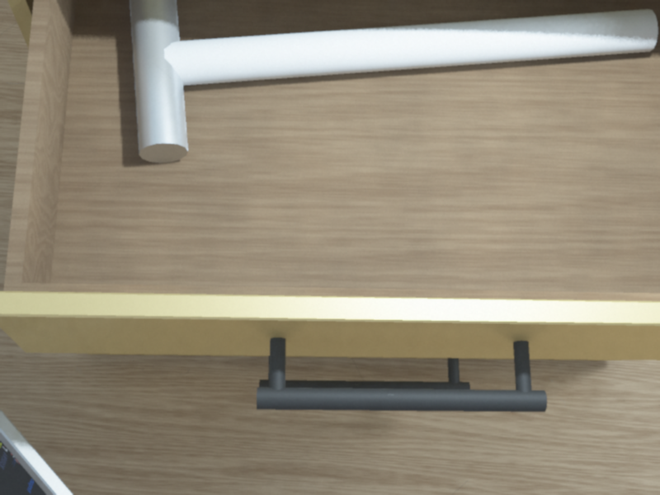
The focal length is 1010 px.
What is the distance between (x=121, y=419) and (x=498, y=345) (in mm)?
318

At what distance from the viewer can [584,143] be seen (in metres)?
0.594

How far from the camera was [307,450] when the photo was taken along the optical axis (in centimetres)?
72.3

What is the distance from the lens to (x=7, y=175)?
77.4 centimetres

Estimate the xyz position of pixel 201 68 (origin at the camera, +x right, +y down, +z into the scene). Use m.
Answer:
(-0.072, -0.101, 0.570)

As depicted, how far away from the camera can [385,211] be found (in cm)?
57.3

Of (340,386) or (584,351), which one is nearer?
(584,351)

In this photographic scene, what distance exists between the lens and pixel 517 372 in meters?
0.507

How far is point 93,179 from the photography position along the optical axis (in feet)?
1.862

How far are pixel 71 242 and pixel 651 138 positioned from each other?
1.119 ft

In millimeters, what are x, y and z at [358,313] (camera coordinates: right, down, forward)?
(13, 31, 473)

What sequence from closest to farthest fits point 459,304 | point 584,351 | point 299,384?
point 459,304 → point 584,351 → point 299,384

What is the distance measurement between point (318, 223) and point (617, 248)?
17.1 cm

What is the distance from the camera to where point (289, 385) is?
68.0cm

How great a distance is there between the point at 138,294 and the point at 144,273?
0.084 m

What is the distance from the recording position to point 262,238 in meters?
0.563

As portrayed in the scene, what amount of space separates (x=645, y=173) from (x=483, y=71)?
11.3cm

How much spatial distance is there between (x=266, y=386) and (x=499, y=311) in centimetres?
24.4

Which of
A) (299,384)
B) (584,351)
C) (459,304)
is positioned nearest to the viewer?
(459,304)

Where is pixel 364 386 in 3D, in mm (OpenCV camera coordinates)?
(23, 94, 683)

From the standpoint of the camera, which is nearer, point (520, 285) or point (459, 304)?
point (459, 304)

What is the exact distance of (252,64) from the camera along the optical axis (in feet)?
1.877

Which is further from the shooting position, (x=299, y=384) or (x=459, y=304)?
(x=299, y=384)
